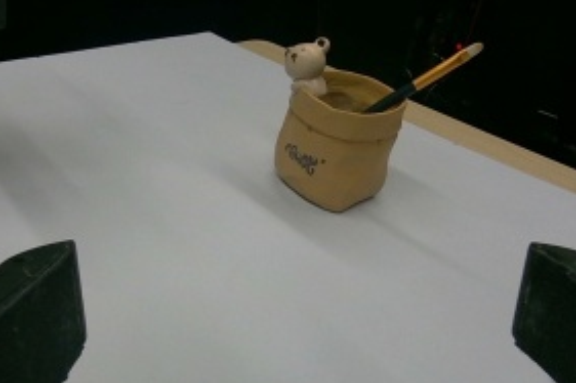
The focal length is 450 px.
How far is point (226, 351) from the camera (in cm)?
22.2
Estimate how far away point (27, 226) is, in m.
0.284
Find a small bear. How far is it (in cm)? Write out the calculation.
Pixel: (306, 54)
Edge pixels: (307, 44), (307, 89)
Size in the image = 89 - 44 = 45 px
Real size: about 2.8 cm
Depth = focal length * real size / size in the image = 450 * 2.8 / 45 = 28.0 cm
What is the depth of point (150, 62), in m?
0.529
